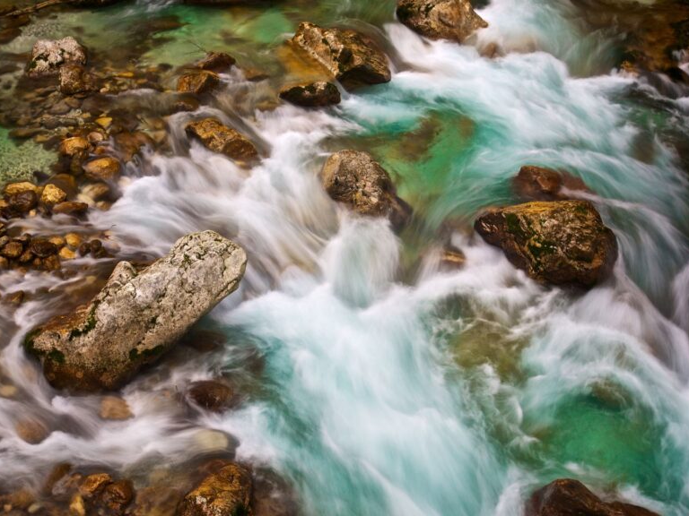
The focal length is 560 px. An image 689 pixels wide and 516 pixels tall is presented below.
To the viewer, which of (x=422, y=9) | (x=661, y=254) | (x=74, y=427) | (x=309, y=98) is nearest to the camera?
(x=74, y=427)

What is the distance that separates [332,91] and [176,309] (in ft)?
16.8

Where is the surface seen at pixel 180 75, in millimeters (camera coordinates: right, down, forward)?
(-2728, -3047, 9442)

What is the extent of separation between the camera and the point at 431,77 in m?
10.4

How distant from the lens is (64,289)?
6226mm

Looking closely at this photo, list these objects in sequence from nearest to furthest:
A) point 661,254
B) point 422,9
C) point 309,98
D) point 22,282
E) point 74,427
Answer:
point 74,427
point 22,282
point 661,254
point 309,98
point 422,9

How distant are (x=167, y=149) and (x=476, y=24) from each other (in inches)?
274

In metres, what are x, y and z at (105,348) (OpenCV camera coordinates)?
(-2.25, 0.85, 5.34)

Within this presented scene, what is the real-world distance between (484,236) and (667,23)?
7.82 metres

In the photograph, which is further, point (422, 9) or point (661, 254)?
point (422, 9)

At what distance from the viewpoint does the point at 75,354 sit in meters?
5.35

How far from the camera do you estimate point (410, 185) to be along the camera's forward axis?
8.29m

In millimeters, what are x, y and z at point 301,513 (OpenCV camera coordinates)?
(-378, 2280, 5017)

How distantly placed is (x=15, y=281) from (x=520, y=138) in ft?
25.1

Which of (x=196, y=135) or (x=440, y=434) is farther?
(x=196, y=135)

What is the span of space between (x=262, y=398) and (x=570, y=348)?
140 inches

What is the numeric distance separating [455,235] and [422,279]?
92cm

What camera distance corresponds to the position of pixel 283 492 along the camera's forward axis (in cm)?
510

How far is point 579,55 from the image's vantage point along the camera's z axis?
11292mm

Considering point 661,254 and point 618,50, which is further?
point 618,50

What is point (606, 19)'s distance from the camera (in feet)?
39.3

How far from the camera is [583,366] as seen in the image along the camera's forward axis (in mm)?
6351

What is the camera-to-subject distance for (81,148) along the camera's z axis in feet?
25.4
